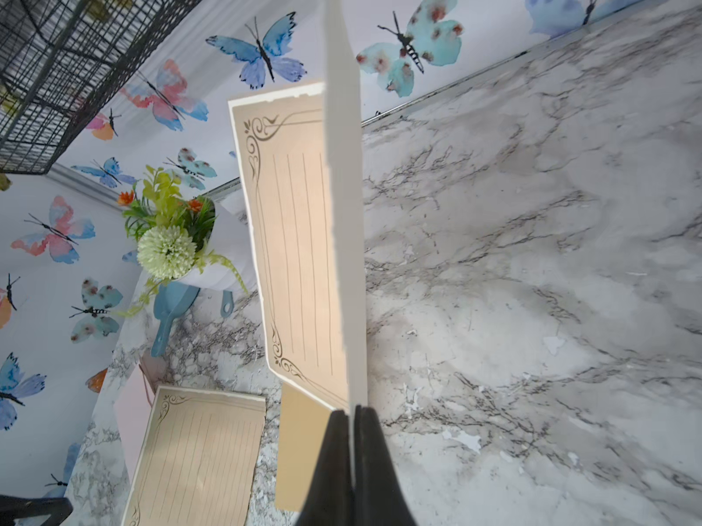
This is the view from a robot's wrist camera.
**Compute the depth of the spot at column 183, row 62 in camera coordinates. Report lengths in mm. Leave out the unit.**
446

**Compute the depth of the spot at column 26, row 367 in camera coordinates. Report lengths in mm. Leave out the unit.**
627

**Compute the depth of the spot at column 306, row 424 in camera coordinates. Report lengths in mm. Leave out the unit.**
354

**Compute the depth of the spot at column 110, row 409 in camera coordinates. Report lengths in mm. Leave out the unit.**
614

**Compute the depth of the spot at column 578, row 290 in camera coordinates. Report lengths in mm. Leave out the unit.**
261

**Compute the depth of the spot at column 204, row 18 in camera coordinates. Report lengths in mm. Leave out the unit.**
389

